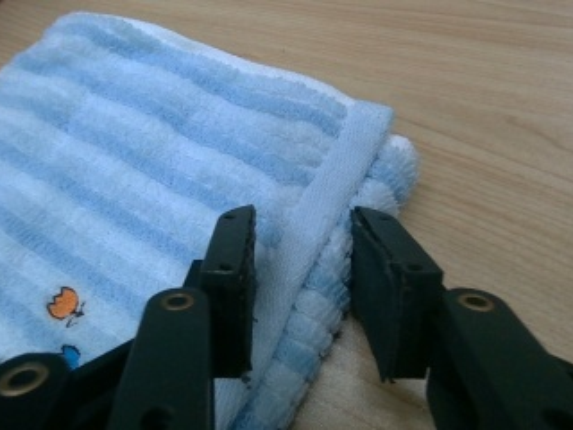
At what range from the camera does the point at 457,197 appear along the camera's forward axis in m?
0.12

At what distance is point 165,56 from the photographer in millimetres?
139

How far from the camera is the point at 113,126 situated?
0.423 ft

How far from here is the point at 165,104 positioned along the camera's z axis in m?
0.13

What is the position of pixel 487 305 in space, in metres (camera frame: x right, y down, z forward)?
(0.034, 0.015, 0.067)

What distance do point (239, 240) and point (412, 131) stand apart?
0.09 m

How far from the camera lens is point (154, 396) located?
4.6 centimetres

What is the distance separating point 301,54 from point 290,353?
121 millimetres

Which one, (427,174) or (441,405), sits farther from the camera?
(427,174)

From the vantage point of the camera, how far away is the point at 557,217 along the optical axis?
0.12m

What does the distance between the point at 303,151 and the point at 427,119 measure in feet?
0.17

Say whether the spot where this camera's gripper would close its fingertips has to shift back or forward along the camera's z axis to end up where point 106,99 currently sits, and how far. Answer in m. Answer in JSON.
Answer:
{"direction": "forward", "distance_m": 0.022}

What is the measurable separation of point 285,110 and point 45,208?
0.262ft

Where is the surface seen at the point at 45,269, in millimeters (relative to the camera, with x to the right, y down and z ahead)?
(-69, 16, 108)

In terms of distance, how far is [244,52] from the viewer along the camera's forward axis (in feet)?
0.54

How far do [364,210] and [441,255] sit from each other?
1.18 inches

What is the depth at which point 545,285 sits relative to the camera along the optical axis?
0.11 metres

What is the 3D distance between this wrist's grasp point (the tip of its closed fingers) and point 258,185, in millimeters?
20

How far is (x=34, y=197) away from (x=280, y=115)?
8.1 cm

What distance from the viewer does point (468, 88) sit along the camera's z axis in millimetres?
143

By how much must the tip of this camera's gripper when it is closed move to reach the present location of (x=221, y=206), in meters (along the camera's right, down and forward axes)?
(-0.023, -0.009, 0.000)

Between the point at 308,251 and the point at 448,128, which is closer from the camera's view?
the point at 308,251

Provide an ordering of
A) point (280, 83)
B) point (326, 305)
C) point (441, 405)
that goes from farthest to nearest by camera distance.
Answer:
point (280, 83) > point (326, 305) > point (441, 405)

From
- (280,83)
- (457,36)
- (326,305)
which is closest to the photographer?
(326,305)

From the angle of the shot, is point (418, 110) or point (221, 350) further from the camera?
point (418, 110)

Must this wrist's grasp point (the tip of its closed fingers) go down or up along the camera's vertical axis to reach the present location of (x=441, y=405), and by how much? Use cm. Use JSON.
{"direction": "down", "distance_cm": 2.7}

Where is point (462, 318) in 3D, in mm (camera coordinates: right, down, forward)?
(28, 17, 64)
